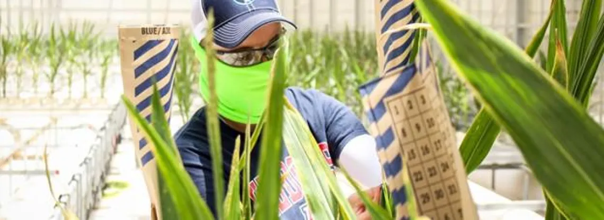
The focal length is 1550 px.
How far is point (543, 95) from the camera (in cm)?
192.9
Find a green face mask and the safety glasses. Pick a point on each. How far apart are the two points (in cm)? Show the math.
Green face mask: pixel (236, 87), depth: about 353.2 cm
Safety glasses: pixel (250, 54), depth: about 342.3 cm
Offset across the image: about 8.1 cm
Depth offset = 353.2 - 342.3 = 10.9 cm
Total distance = sqrt(offset across the image^2 + depth offset^2) = sqrt(8.1^2 + 10.9^2) = 13.6 cm
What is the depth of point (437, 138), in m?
1.980
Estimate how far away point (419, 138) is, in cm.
197.4
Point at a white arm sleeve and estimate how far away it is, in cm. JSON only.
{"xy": [362, 160], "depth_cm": 350.2}
